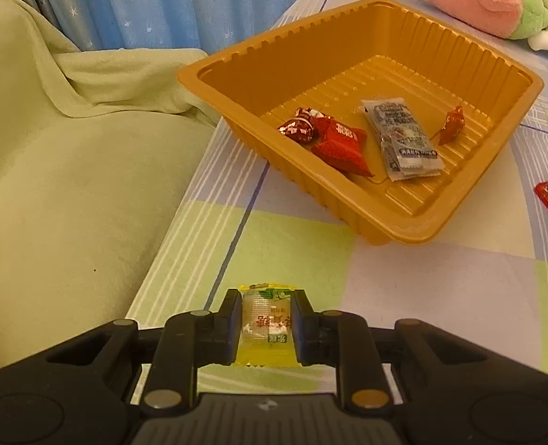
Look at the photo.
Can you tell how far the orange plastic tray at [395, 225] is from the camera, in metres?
0.161 metres.
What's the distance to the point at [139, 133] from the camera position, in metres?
0.835 metres.
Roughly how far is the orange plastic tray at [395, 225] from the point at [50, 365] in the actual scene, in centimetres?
14.8 centimetres.
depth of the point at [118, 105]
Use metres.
0.901 metres.
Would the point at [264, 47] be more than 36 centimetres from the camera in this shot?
Nope.
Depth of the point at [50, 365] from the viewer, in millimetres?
62 millimetres.
